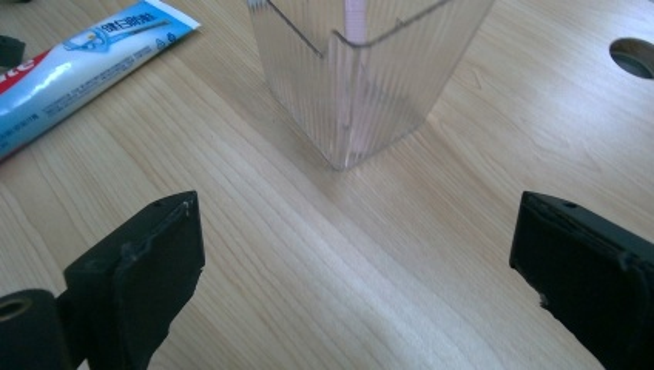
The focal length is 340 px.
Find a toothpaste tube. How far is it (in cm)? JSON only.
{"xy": [53, 84], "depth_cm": 21.6}
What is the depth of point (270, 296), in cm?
18.3
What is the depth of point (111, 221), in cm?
20.1
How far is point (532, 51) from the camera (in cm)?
27.9
